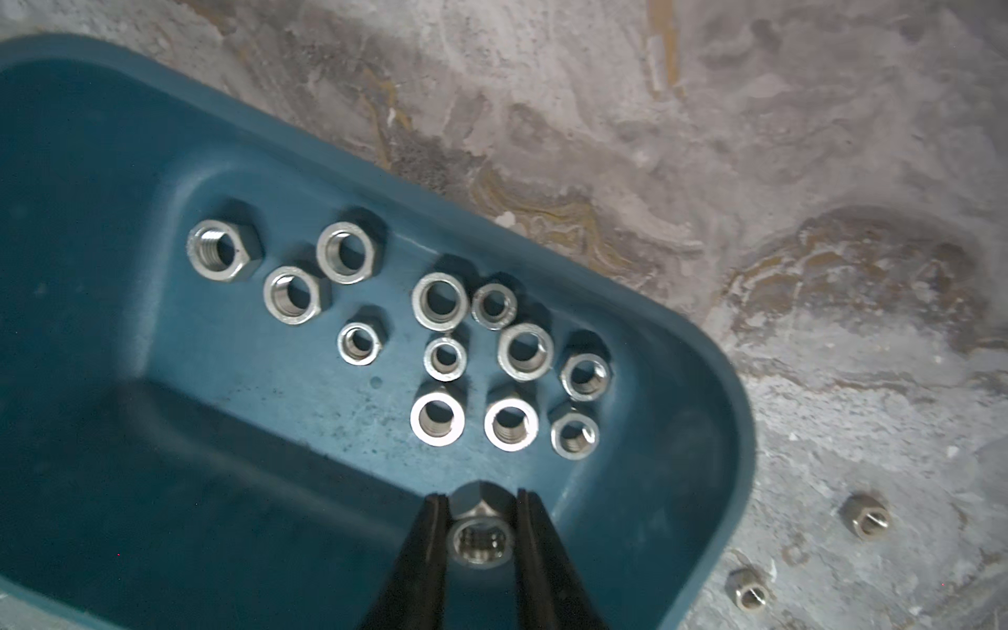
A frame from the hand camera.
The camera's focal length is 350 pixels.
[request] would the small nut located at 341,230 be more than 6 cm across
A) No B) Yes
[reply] A)
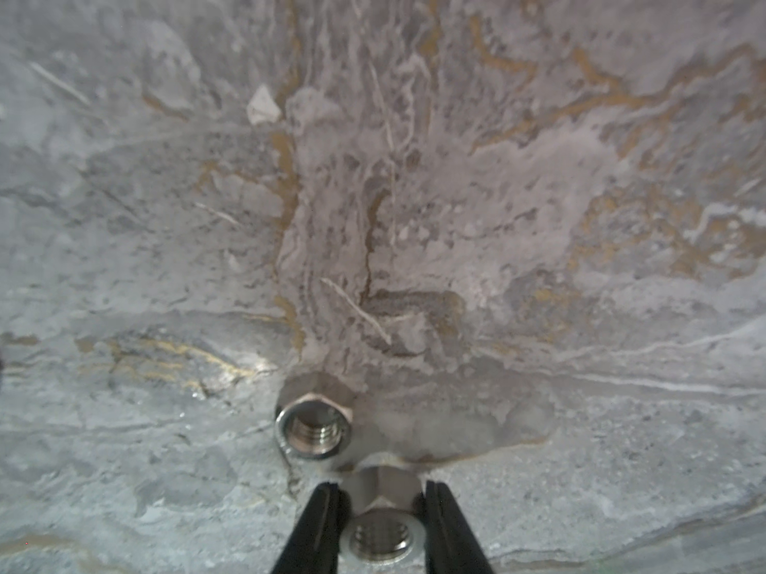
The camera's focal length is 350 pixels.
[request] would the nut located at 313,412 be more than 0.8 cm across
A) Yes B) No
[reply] A)
